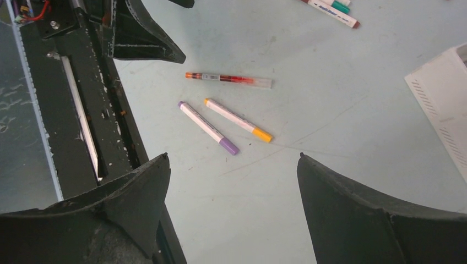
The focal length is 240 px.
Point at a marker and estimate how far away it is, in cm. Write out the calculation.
Pixel: (211, 104)
Opposite edges: (205, 100), (271, 140)
Size in the image = sqrt((271 - 205)**2 + (140 - 100)**2) = 77 px
Physical size ~ 12.1 cm
Depth = focal length * physical size / size in the image = 240 * 12.1 / 77 = 37.7 cm
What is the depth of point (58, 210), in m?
0.066
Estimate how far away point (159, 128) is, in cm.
38.7
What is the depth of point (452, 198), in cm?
33.9
